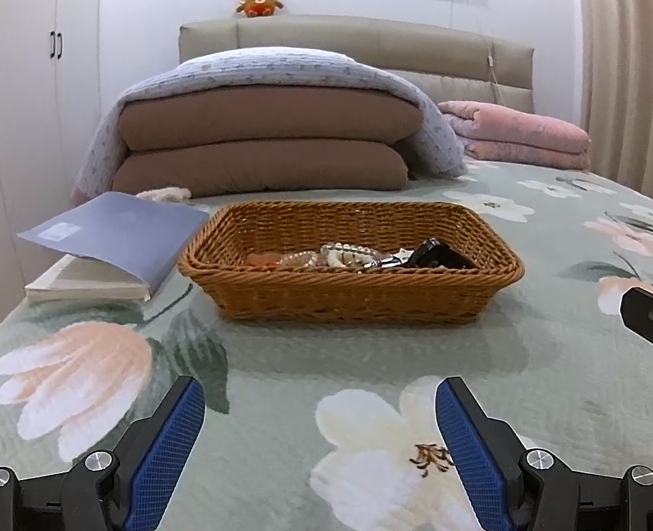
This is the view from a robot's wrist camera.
Prompt: Give a pixel on the basket, and its distance along the optical axis in meters.
Response: (349, 299), 0.307 metres

Prompt: Need the farther of the spot at pixel (592, 196) and the spot at pixel (109, 63) from the camera. Tell me briefly.
Response: The spot at pixel (109, 63).

Prompt: Estimate the real-world distance between the spot at pixel (39, 231) and the spot at pixel (562, 0). Tell me briefly.
Response: About 2.893 metres.

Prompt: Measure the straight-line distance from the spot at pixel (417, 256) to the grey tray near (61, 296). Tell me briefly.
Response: The camera can't see the grey tray from here.

